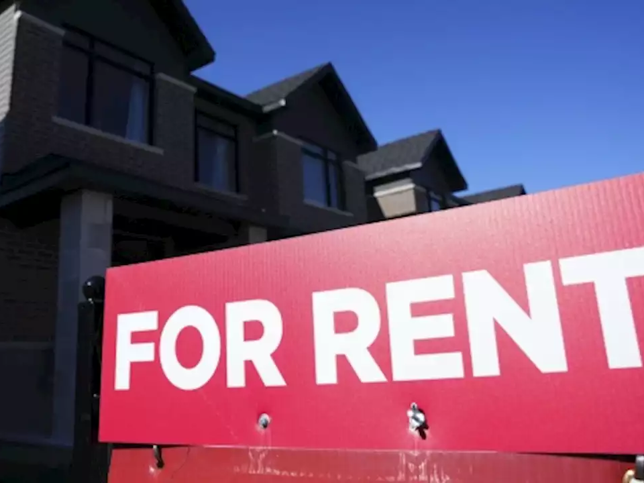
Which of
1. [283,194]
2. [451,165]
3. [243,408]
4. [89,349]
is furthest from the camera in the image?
[451,165]

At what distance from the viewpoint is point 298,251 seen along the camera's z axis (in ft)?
6.72

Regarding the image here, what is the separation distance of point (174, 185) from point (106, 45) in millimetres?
2901

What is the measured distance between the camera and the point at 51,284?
8251 mm

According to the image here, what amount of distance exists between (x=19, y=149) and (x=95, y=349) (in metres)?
7.15

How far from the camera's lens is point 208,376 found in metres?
2.12

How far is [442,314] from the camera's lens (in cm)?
184

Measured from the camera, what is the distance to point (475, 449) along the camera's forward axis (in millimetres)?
1714

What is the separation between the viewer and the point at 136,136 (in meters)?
10.4

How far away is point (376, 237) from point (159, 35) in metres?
10.7

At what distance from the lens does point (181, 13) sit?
1091cm

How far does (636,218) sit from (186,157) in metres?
10.3

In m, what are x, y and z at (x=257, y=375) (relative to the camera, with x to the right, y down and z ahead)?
(-0.25, 0.51, 2.03)

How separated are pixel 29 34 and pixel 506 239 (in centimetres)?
948

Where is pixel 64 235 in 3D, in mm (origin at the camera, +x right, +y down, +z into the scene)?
(-3461, -86, 7088)

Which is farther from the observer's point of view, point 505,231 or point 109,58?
point 109,58

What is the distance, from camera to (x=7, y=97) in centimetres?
828

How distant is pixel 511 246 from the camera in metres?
1.78

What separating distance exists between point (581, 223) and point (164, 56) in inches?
429

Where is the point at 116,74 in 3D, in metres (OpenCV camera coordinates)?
(-3.97, -3.21, 10.20)

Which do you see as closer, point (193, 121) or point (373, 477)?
point (373, 477)

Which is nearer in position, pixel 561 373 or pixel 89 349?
pixel 561 373

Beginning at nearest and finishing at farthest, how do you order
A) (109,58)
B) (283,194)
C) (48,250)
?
1. (48,250)
2. (109,58)
3. (283,194)
